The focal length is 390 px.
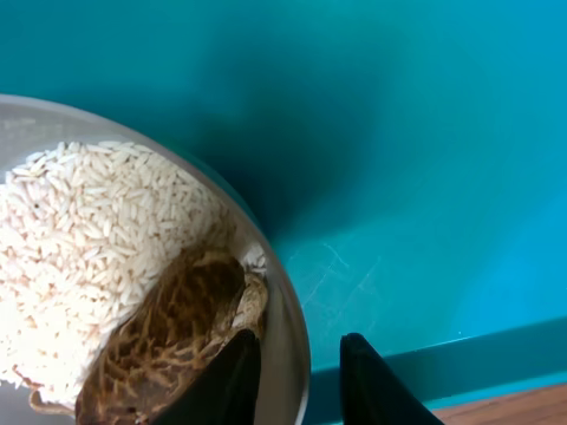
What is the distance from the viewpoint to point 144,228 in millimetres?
105

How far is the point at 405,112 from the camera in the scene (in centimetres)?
11.3

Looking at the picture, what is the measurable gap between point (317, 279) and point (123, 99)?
0.08 meters

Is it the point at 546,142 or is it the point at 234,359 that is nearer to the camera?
the point at 234,359

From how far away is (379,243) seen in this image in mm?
124

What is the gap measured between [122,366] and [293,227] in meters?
0.06

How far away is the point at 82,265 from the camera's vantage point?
0.345 feet

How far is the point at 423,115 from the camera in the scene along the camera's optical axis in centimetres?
11.3

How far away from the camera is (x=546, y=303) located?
0.421ft

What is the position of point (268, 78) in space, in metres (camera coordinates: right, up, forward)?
(-0.004, 0.039, 0.111)

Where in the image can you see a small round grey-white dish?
[98, 122]

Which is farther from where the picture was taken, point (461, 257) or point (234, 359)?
point (461, 257)

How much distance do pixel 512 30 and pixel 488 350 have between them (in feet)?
0.33

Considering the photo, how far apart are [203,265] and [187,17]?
69 millimetres

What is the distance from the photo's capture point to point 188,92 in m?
0.11

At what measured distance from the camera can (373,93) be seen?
112mm

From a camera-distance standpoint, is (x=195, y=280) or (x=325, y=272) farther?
(x=325, y=272)

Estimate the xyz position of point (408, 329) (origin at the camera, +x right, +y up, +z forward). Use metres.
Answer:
(0.044, -0.041, 0.133)
